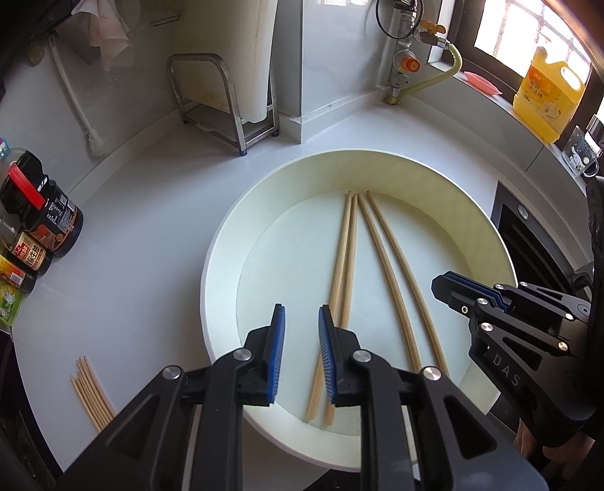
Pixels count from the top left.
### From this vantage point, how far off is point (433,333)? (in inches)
7

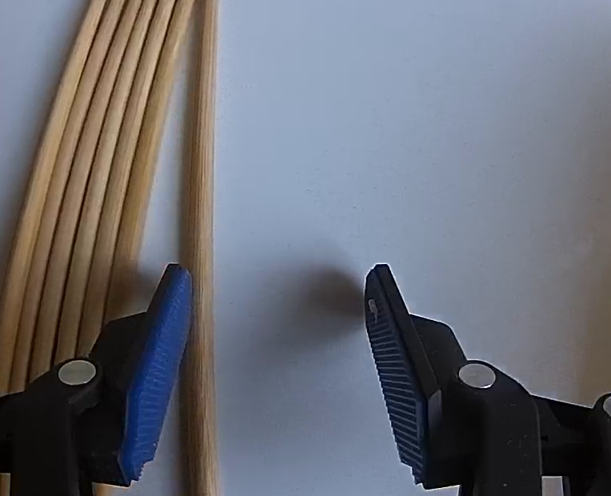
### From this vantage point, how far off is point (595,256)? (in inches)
5

